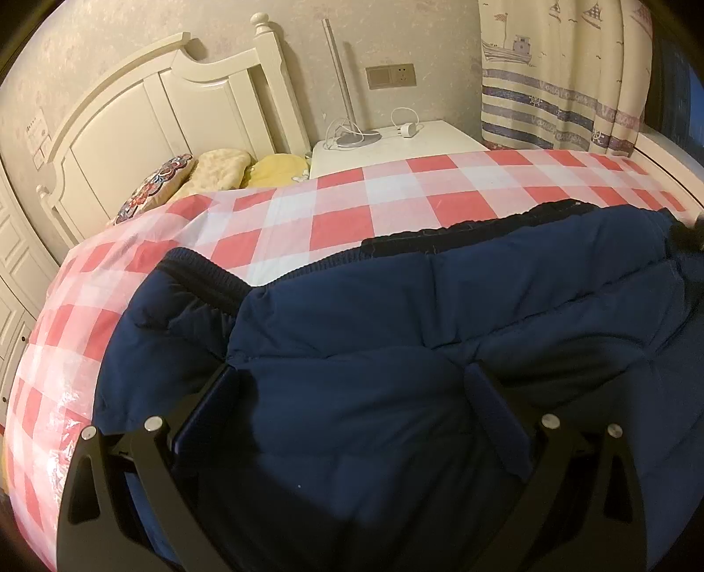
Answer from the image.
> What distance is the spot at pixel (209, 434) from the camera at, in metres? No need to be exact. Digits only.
0.08
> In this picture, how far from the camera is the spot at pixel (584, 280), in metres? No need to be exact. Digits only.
0.10
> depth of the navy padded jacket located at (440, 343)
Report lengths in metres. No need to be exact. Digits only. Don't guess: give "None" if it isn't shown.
0.12
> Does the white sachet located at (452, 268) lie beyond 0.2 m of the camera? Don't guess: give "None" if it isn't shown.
None
